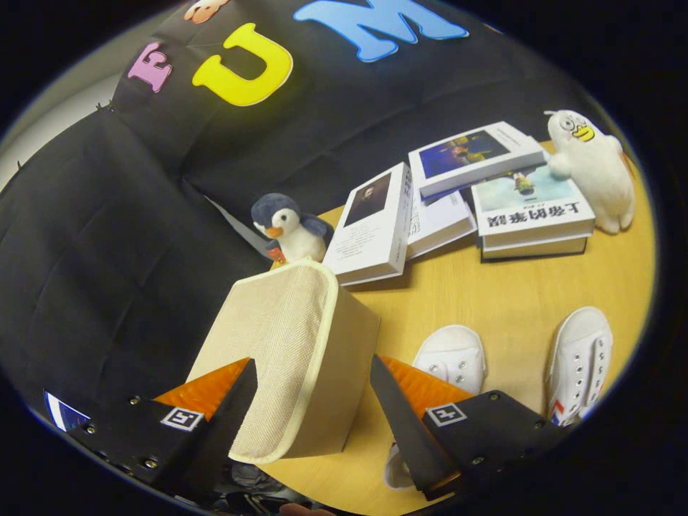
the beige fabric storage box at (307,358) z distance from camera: 0.19 metres.
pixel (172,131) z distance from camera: 0.65 metres.
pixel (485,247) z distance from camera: 0.27 metres.
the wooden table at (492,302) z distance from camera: 0.25 metres.
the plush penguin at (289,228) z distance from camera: 0.46 metres.
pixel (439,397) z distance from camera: 0.09 metres.
